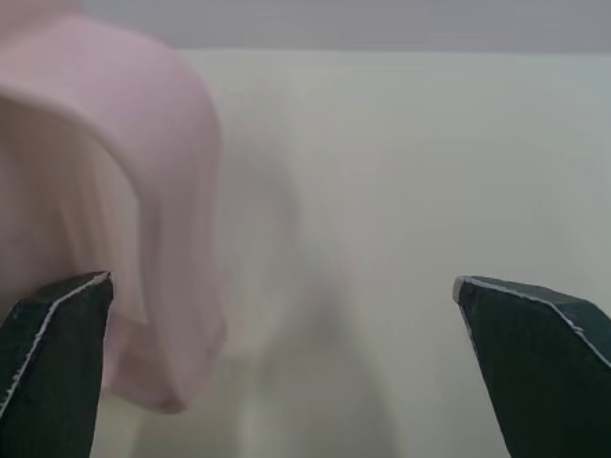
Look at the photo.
farther from camera (the spot at (156,424) vs the handle seen at (134,163)): the spot at (156,424)
distance camera to the spot at (22,429): 5.8 centimeters
distance from camera to the spot at (293,440): 12.4 centimeters
depth at the spot at (317,210): 17.2 centimeters
